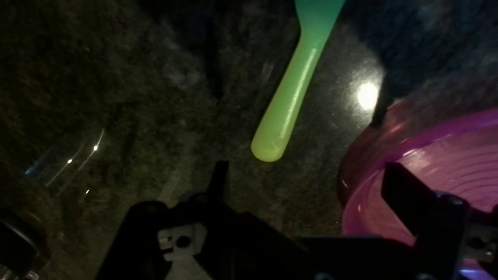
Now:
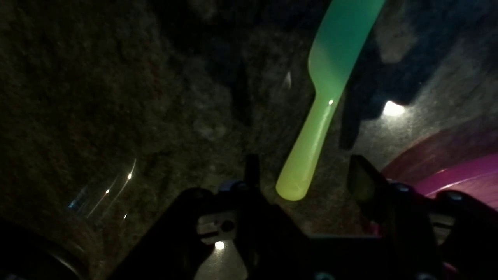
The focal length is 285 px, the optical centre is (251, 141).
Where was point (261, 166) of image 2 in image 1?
[236, 122]
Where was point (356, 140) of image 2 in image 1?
[339, 95]
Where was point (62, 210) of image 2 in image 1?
[13, 171]
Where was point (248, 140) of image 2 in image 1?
[223, 90]
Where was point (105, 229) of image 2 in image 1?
[63, 194]
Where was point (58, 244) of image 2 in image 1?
[10, 211]
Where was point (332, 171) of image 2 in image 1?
[311, 129]
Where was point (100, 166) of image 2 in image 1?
[55, 117]
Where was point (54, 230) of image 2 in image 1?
[5, 195]
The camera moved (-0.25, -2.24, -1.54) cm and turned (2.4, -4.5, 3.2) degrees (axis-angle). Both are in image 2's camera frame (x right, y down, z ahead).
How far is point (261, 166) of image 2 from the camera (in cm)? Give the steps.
Same point in image 1: (236, 122)
Lens distortion: small
With the camera's turn undone = (236, 122) rotated by (-2.4, 4.5, -3.2) degrees = (258, 134)
Disparity in y = 134 − 166 = -32 px
Pixels from centre = 134 − 141 = -7 px
Depth = (focal length × move down − pixels from centre × move ahead) / disparity = (285 × (-2.24) − (-7) × (-1.54)) / (-32) = (-638.4 − 10.78) / (-32) = -649.18 / (-32) = 20.3 cm
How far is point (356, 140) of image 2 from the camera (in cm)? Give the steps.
Same point in image 1: (339, 95)
Lens distortion: small
With the camera's turn undone = (339, 95) rotated by (-2.4, 4.5, -3.2) degrees = (361, 101)
Disparity in y = 101 − 140 = -39 px
Pixels from centre = 101 − 141 = -40 px
Depth = (focal length × move down − pixels from centre × move ahead) / disparity = (285 × (-2.24) − (-40) × (-1.54)) / (-39) = (-638.4 − 61.6) / (-39) = -700 / (-39) = 17.9 cm
